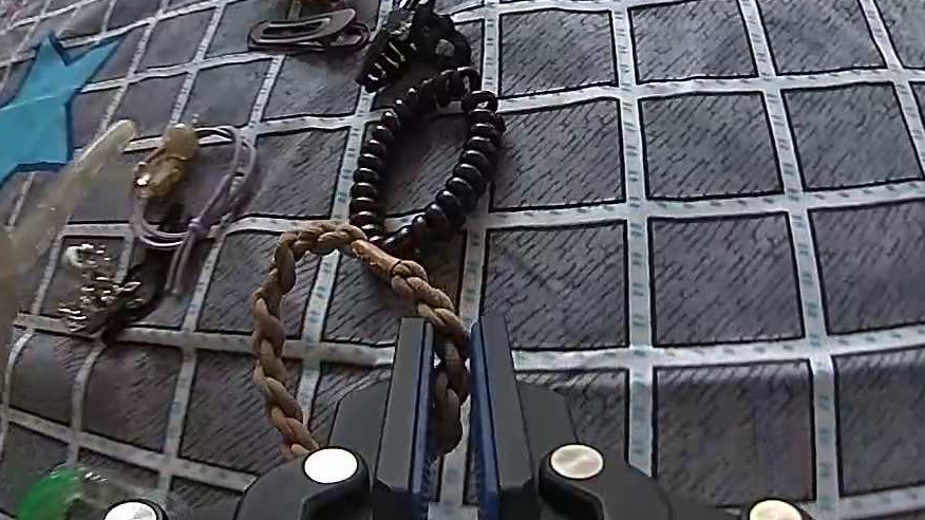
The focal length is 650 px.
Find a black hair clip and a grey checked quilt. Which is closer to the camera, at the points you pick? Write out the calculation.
Black hair clip: at (418, 33), depth: about 20.7 cm
Grey checked quilt: at (793, 137), depth: about 16.1 cm
Depths: 16.1 < 20.7
Answer: grey checked quilt
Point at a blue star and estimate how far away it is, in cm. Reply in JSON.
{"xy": [25, 133], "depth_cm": 28.1}
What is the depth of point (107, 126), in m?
0.256
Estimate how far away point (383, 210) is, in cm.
18.8
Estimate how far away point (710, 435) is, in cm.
12.8
